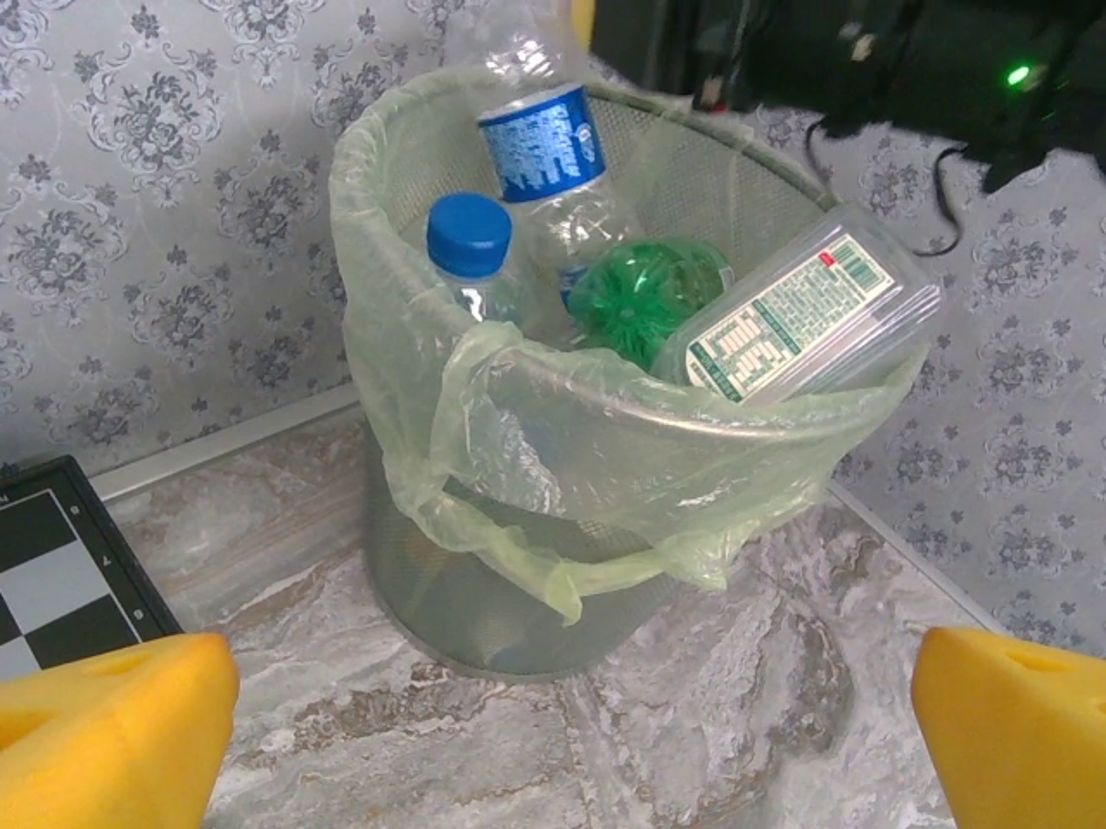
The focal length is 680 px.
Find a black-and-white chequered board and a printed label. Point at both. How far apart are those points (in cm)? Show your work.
Black-and-white chequered board: at (52, 579), depth ≈ 35.7 cm
Printed label: at (804, 318), depth ≈ 24.8 cm
Gap in the image plane ≈ 38.1 cm
Depth gap = 35.7 - 24.8 = 10.9 cm
Straight-line distance = √(gap in the image plane² + depth gap²) = √(38.1² + 10.9²) = 39.6 cm
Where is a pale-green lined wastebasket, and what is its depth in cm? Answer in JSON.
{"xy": [521, 589], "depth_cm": 30.9}
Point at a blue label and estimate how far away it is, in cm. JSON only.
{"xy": [545, 145], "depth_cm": 31.8}
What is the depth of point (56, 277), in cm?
35.8
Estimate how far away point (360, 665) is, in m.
0.41
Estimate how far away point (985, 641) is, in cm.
8.2
